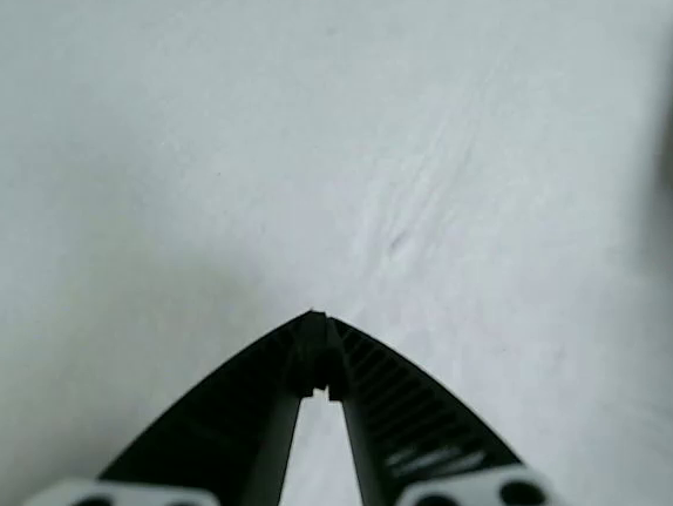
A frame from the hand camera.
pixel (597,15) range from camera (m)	0.26
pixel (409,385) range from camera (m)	0.11
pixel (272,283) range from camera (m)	0.20
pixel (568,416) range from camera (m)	0.18
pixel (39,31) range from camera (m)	0.23
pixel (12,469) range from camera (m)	0.17
